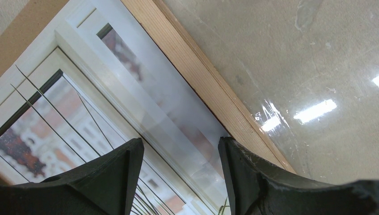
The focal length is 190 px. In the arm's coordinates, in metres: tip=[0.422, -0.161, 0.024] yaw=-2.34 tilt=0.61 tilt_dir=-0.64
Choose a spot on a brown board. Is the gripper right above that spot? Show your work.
Brown board: at (26, 27)
Spot straight below the gripper: (182, 142)
Error right in the picture ≈ -0.113 m
Error up in the picture ≈ 0.084 m
Picture right, in the arm's axes = (cos(yaw), sin(yaw)) = (cos(-2.34), sin(-2.34)) = (-0.696, -0.718)
Picture up, in the arm's axes = (-sin(yaw), cos(yaw)) = (0.718, -0.696)
Move = error right · picture right + error up · picture up = -0.113 · (-0.696, -0.718) + 0.084 · (0.718, -0.696) = (0.139, 0.023) m
New position = tip + move = (0.422, -0.161) + (0.139, 0.023) = (0.561, -0.138) m
Length of the move = √(0.139² + 0.023²) = 0.141 m
Lined up (within 0.02 m)? 0.141 ≥ 0.02, so no
